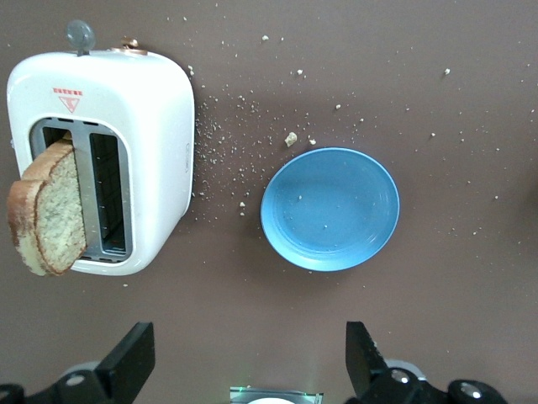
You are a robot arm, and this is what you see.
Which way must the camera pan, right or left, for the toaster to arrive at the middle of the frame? left
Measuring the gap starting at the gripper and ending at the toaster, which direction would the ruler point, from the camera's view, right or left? left
